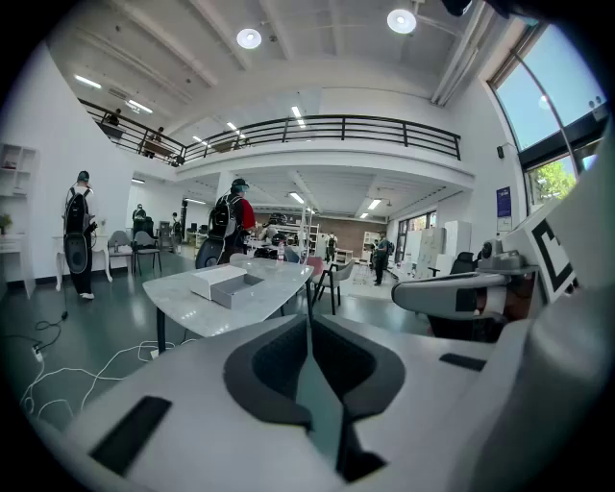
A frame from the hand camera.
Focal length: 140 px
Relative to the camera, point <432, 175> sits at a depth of 200.5 centimeters.
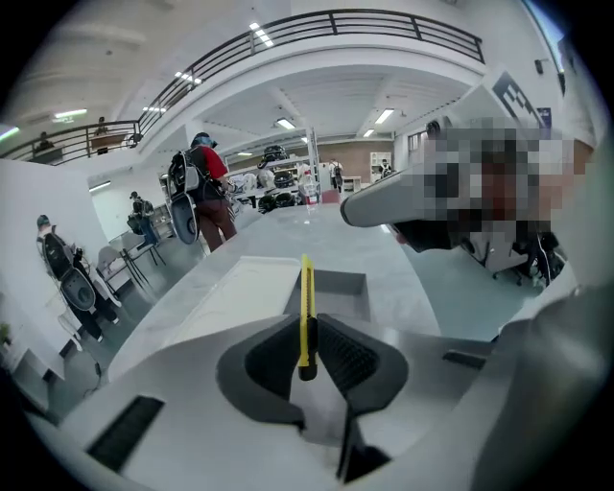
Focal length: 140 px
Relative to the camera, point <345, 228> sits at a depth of 57.0 centimeters.
